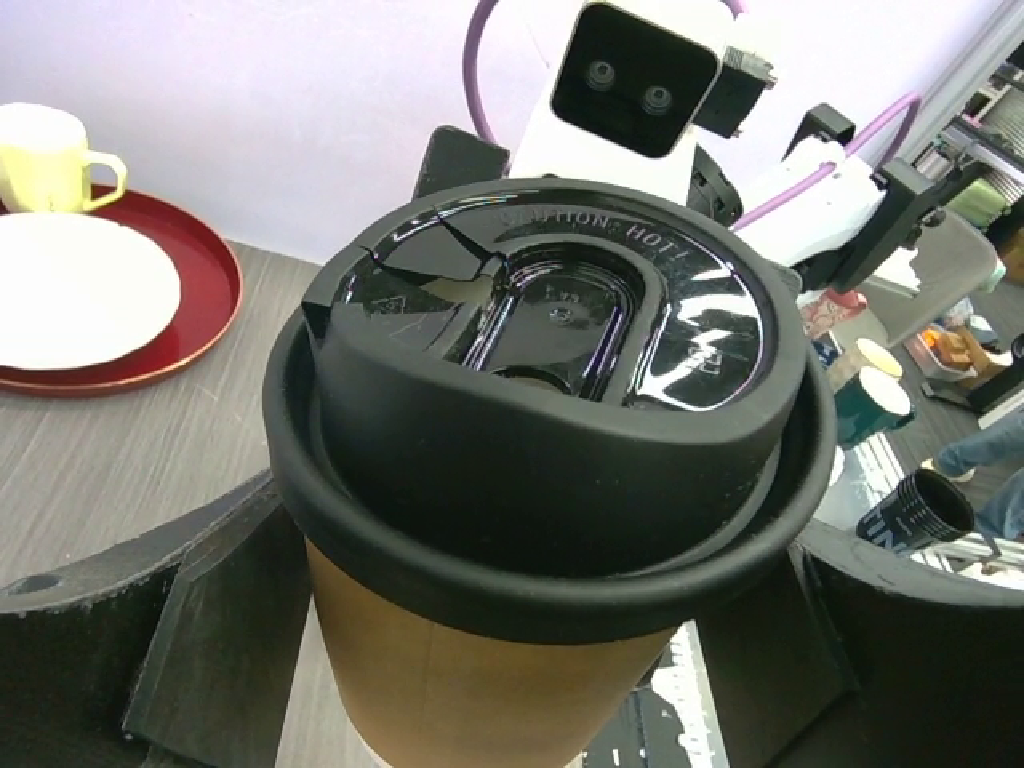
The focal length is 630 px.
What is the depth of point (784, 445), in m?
0.086
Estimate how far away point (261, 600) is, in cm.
10.8
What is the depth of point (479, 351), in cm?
8.6
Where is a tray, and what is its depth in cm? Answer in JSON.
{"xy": [204, 260], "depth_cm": 72.3}
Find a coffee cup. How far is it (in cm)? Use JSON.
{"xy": [48, 156], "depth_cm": 59.9}
